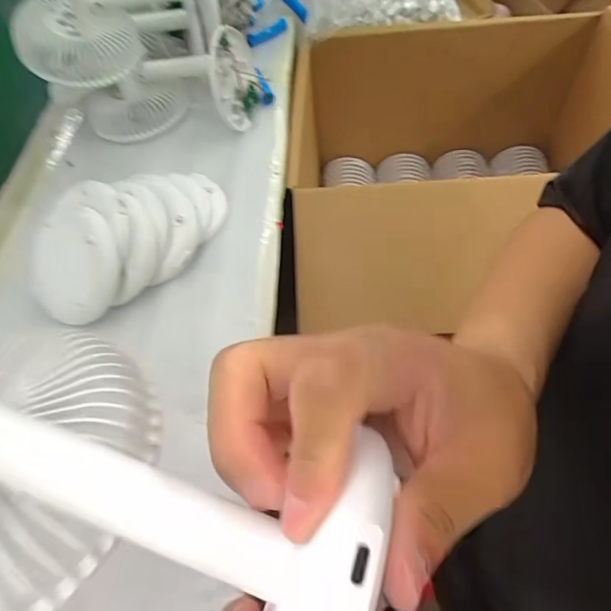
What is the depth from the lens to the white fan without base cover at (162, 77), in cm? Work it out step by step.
Edge pixels: (88, 107), (257, 89)
Real size across the view ≈ 21.3 cm
Apparent size = √((257 − 88)² + (107 − 89)²) = 170 px
Focal length ≈ 470 px
Distance from the camera = focal length × real size / apparent size = 470 × 21.3 / 170 = 58.9 cm
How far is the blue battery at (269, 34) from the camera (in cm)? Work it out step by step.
Edge pixels: (247, 42), (288, 23)
Real size across the view ≈ 6.6 cm
Apparent size = √((288 − 247)² + (42 − 23)²) = 45 px
Distance from the camera = focal length × real size / apparent size = 470 × 6.6 / 45 = 68.9 cm
